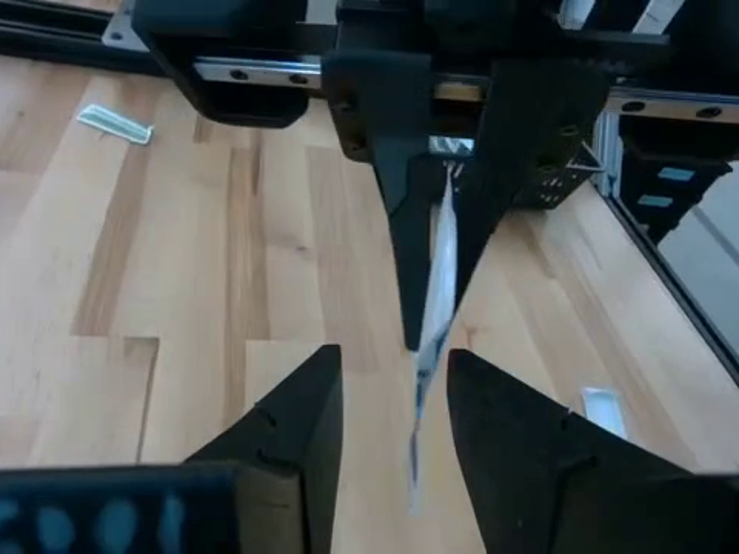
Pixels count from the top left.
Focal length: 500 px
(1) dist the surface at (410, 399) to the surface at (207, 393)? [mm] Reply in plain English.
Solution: Just about 104mm.
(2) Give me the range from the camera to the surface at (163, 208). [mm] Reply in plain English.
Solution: About 319mm.
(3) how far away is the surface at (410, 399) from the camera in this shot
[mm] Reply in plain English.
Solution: Estimated at 266mm.
